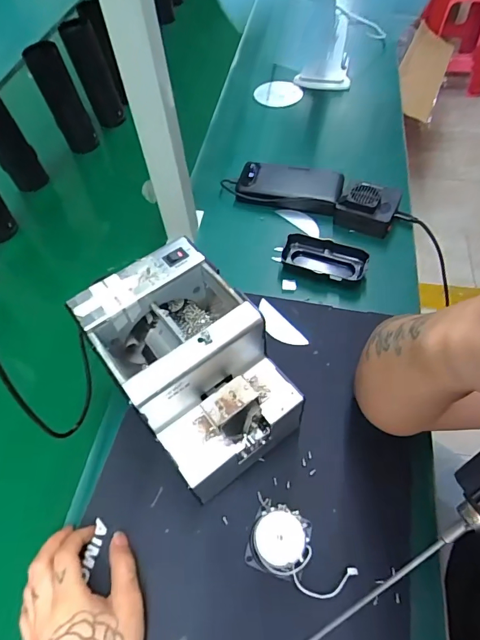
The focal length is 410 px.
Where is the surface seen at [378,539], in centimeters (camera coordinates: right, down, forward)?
(12.3, 19.6, 36.7)

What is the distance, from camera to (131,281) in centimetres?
36.2

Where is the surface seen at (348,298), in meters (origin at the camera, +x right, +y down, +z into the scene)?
(0.140, -0.027, 0.535)

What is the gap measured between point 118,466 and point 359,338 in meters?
0.30

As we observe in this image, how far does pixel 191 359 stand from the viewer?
0.32m

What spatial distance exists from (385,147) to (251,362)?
572mm

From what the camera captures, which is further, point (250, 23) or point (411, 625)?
point (250, 23)

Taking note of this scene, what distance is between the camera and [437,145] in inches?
87.69

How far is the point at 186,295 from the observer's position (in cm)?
39.7

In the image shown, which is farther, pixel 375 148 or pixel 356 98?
pixel 356 98

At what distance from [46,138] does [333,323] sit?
596mm

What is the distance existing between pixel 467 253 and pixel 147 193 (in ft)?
5.32

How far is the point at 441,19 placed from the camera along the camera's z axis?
84.13 inches

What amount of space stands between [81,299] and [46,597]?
0.23 metres

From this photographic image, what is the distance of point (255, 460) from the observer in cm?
41.6

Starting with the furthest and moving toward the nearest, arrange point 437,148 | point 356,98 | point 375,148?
point 437,148 → point 356,98 → point 375,148

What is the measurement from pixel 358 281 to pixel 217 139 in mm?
378

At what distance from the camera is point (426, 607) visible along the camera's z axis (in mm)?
342

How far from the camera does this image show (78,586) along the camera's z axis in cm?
32.2

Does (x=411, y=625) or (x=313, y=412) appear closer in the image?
(x=411, y=625)

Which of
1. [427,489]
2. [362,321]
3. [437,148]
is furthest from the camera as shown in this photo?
[437,148]

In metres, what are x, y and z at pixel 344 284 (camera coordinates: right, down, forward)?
(0.135, -0.046, 0.534)

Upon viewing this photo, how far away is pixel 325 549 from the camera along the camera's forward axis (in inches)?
14.36
